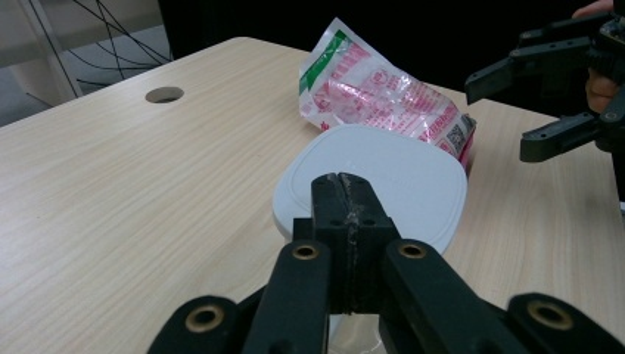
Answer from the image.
(1) What's the camera's distance to point [131, 191]? Roughly is fine. Don't use digits.
Solution: twenty-nine centimetres
(2) Tell me how far into the scene the white lid near [383, 180] sits, measured from the camera. Roughly is fine. Don't use digits.
Solution: thirteen centimetres
(3) Guess how far point [142, 98] is from the lens. Roughly is fine. Don't use digits.
Solution: forty-two centimetres
(4) Estimate the camera's range to point [599, 168]. Roughly is fine. Don't use digits.
Solution: thirty-five centimetres
(5) depth of point [165, 289]
Roughly is fine. Don't use digits.
Solution: twenty-two centimetres
(6) Quick one: point [515, 71] or point [245, 83], which is farther out from the camera?
Solution: point [245, 83]
(7) Checking: how far is point [599, 168] from the white lid near [383, 180]? Roughly is fine. Don't use digits.
Solution: thirty-six centimetres
(8) Point [534, 49] closer than 10 centimetres to the lens?
Solution: no
